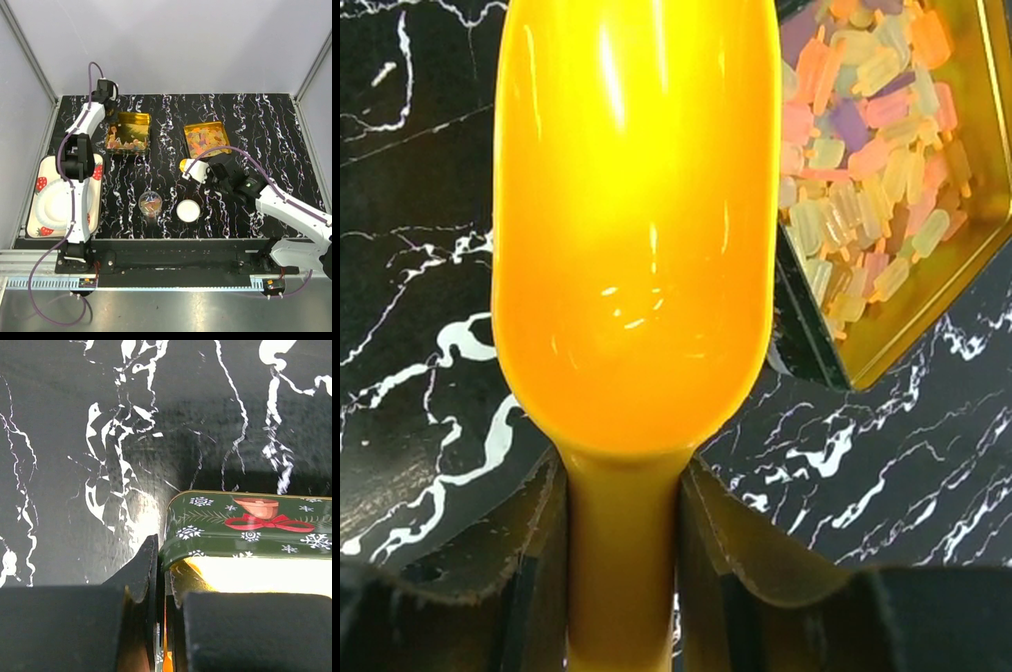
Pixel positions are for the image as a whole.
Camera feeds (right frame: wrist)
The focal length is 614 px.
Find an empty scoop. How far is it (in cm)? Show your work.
Pixel: (632, 219)
Edge pixels: (502, 372), (755, 376)
Span in the image = sqrt((755 - 502)**2 + (376 - 372)**2) = 253 px
Physical span ~ 5.0 cm
Depth = focal length * physical span / span in the image = 614 * 5.0 / 253 = 12.1 cm
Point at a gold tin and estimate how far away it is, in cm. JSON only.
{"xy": [976, 250], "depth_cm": 34.3}
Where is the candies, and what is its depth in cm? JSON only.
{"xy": [875, 141], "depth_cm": 32.3}
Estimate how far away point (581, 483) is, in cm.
12.3
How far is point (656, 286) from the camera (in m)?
0.120
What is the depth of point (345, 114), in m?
0.208
